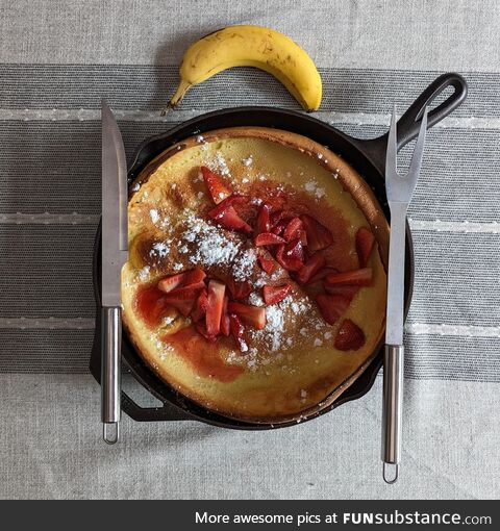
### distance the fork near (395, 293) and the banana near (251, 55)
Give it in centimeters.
About 27.4 cm

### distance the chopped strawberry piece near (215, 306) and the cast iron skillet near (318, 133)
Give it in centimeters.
About 19.7 cm

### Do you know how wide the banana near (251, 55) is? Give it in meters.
About 0.039 m

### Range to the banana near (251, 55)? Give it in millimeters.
About 955 mm

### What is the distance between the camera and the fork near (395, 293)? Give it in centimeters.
About 88.5 cm

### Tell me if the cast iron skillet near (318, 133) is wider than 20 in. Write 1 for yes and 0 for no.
0

